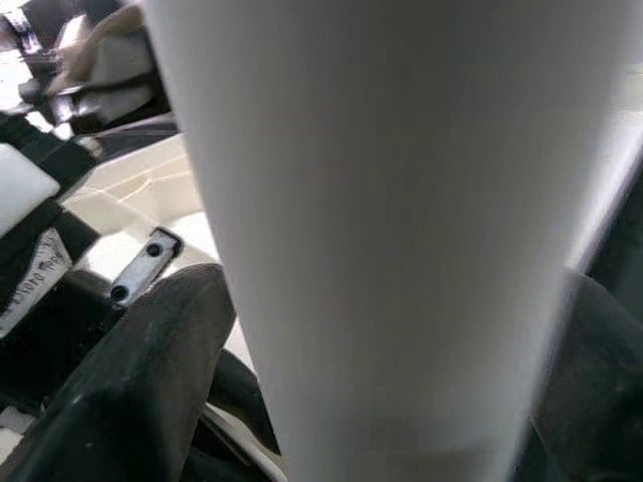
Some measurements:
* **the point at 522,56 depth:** 3.8cm
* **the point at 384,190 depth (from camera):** 4.2cm
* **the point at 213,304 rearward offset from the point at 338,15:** 4.1cm
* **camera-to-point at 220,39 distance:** 3.8cm
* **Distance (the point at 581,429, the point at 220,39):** 7.4cm
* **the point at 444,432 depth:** 6.1cm
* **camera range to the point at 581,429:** 6.3cm
